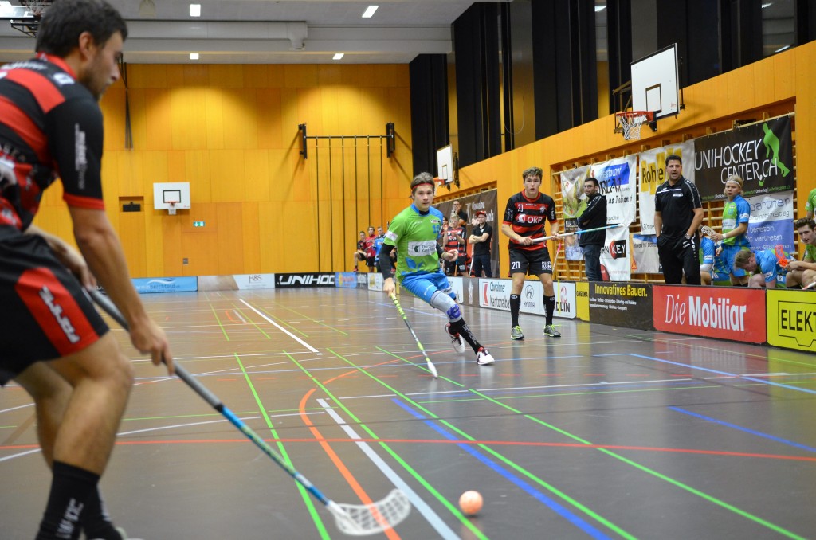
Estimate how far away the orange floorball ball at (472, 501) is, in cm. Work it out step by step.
Edges: (470, 490), (470, 516)
True size ~ 9.8 cm
Size in pixels = 516 - 490 = 26 px
Focal length ~ 800 px
Distance from the camera = focal length * true size / size in pixels = 800 * 9.8 / 26 = 301.5 cm
